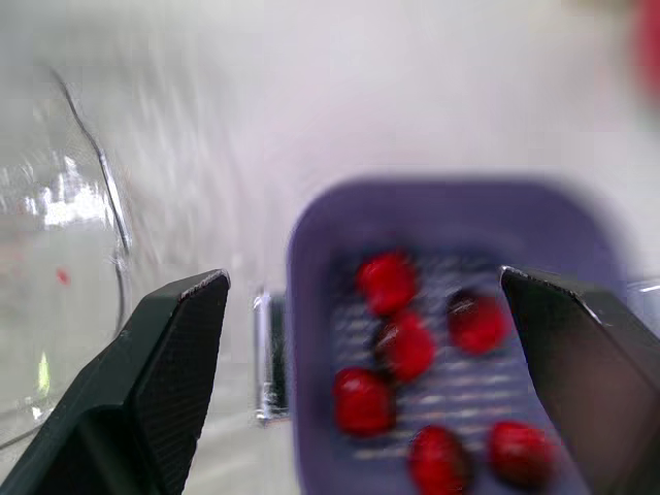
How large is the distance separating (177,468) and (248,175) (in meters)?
0.174

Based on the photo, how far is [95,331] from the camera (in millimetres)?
195

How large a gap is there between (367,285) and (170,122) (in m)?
0.145

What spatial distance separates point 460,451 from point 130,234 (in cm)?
19.1

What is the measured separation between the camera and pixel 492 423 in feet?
0.635

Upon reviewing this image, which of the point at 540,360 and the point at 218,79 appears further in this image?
the point at 218,79

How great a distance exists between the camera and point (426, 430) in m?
0.186

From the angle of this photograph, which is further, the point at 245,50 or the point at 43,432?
the point at 245,50

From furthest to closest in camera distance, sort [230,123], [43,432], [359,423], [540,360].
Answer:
1. [230,123]
2. [359,423]
3. [540,360]
4. [43,432]

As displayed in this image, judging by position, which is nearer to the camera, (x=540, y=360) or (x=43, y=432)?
(x=43, y=432)

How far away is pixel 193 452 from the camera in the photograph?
0.075 metres

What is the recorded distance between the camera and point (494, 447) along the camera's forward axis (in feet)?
0.603

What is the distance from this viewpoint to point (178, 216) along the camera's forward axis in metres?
0.214

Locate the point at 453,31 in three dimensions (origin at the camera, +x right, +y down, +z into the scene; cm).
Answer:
(8.1, -14.2, 26.5)

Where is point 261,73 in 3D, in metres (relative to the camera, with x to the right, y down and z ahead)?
(-0.042, -0.105, 0.244)

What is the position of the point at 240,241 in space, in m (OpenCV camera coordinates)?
(-0.047, -0.003, 0.212)

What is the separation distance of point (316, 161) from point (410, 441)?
15.2 centimetres

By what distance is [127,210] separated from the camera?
0.697 feet

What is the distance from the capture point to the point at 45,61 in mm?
236

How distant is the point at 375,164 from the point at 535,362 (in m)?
0.162

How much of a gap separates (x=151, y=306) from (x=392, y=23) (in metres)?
0.256

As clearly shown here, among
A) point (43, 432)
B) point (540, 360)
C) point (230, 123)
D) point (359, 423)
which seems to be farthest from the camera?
point (230, 123)

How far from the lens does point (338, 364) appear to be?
0.196 m
